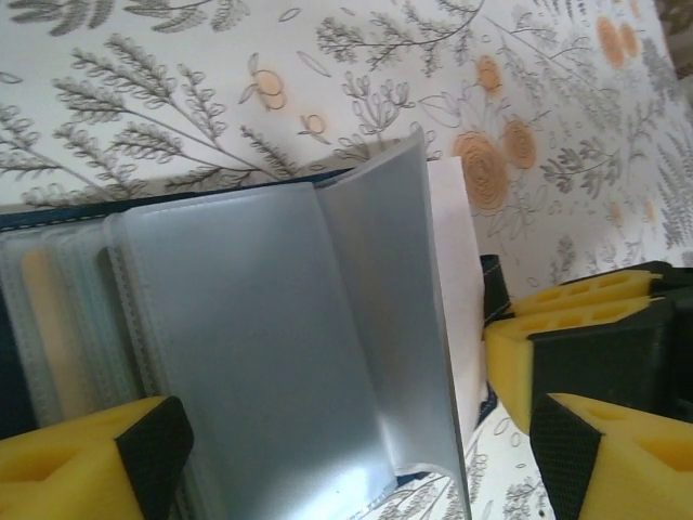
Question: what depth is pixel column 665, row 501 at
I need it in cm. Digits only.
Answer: 5.5

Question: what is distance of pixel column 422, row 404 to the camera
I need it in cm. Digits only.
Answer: 12.5

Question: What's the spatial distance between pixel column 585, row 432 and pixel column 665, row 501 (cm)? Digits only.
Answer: 1.8

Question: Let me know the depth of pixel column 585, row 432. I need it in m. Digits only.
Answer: 0.073

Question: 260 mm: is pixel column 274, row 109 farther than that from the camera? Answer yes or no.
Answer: No.

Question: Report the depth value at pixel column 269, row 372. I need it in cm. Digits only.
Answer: 11.3

